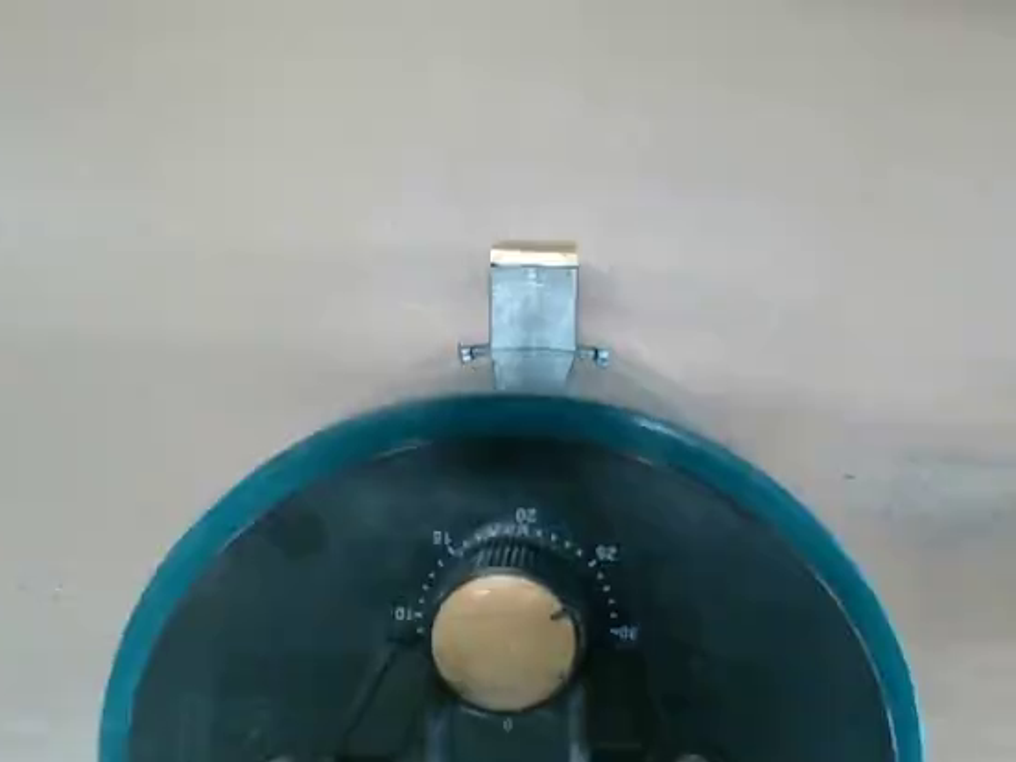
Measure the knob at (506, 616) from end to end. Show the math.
Real size ≈ 3.5 cm
Endpoints: (506, 545), (506, 711)
Size in the image = 711 - 545 = 166 px
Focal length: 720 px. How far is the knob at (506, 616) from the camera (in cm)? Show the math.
Depth = focal length · real size / size in the image = 720 · 3.5 / 166 = 15.2 cm
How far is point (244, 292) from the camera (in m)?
0.416
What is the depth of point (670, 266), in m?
0.410
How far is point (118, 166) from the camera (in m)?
0.405
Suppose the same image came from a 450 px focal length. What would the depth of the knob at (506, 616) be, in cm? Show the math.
Depth = focal length · real size / size in the image = 450 · 3.5 / 166 = 9.5 cm
